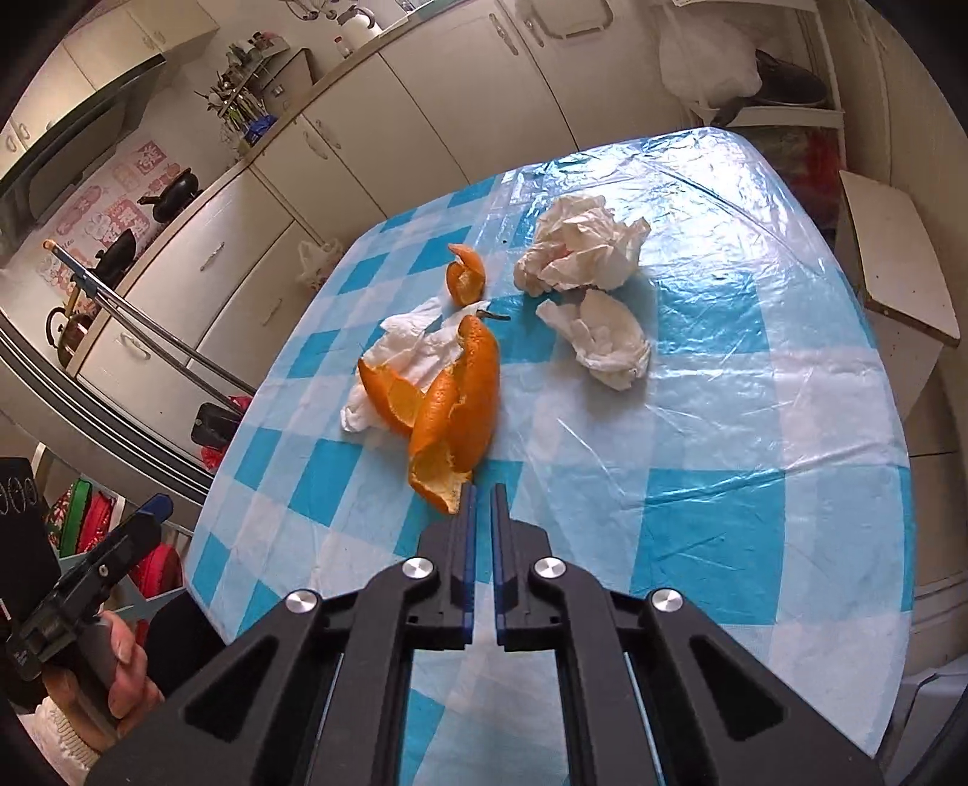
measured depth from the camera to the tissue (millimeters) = 225
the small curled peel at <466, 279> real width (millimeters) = 29
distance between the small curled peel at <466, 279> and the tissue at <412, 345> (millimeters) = 64
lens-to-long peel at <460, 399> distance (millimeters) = 173
